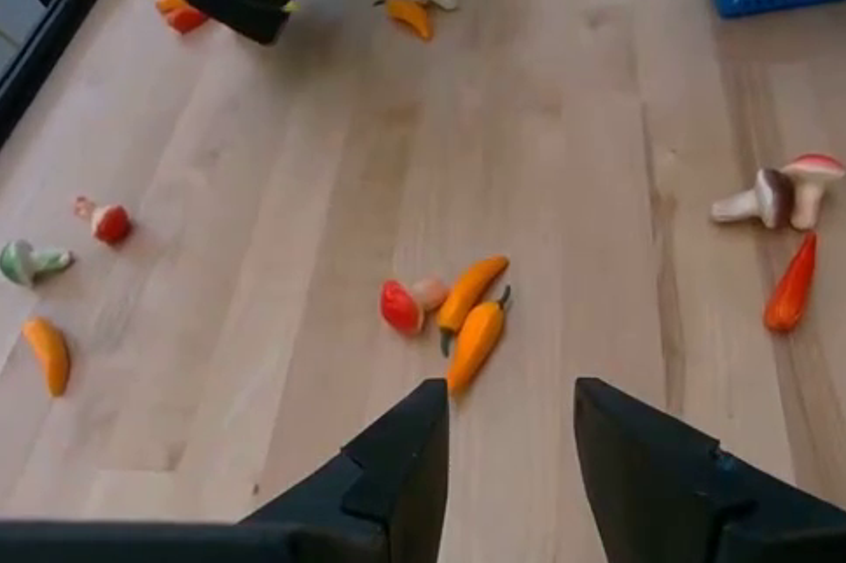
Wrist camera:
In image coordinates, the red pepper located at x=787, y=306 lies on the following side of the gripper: right.
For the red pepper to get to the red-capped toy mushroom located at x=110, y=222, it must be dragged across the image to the left.
